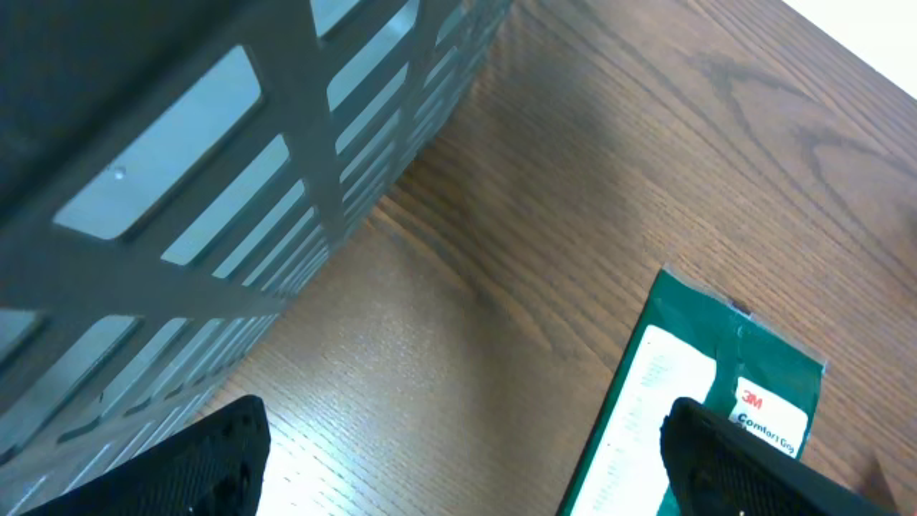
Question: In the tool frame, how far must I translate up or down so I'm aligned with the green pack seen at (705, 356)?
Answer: 11.9 centimetres down

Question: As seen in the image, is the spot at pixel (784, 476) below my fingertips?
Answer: yes

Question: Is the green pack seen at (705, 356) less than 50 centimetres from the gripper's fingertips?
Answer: yes

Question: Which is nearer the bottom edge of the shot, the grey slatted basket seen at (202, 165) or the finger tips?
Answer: the finger tips

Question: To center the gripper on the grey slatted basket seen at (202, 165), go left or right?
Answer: left

